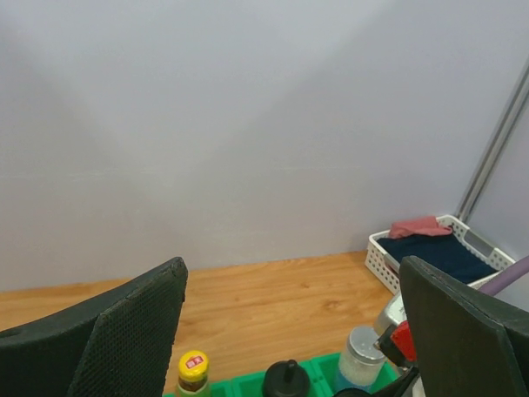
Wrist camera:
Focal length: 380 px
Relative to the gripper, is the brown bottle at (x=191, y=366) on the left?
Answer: yes
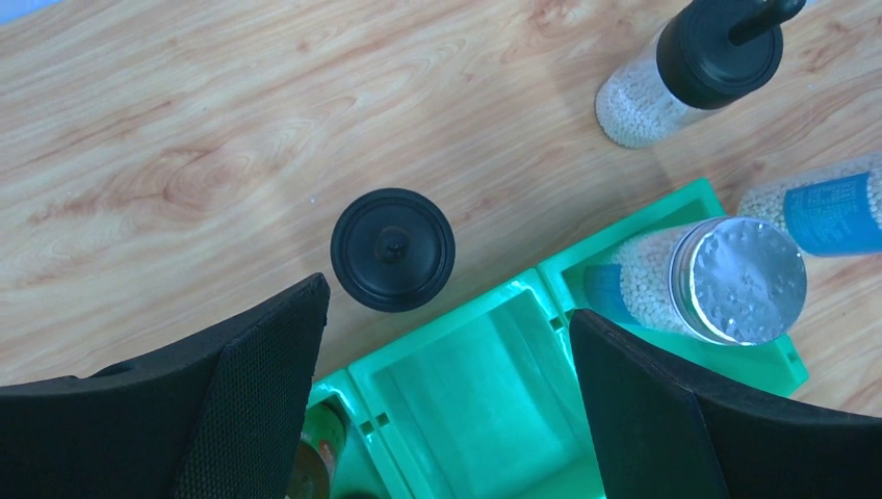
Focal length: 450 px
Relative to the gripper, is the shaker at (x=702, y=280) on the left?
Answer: no
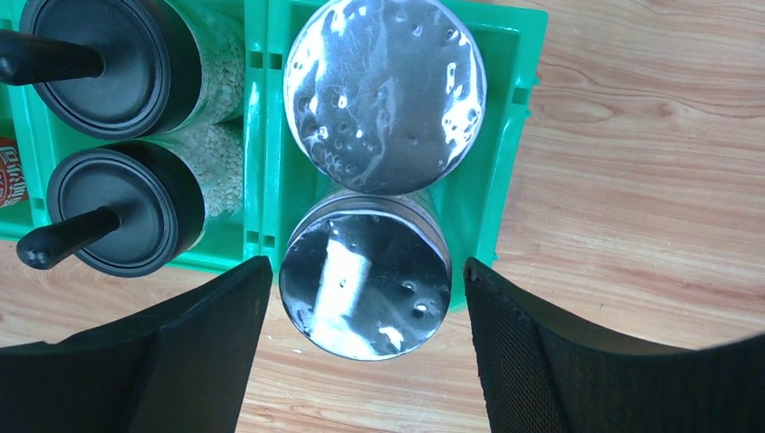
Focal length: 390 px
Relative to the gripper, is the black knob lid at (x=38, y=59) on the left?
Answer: yes
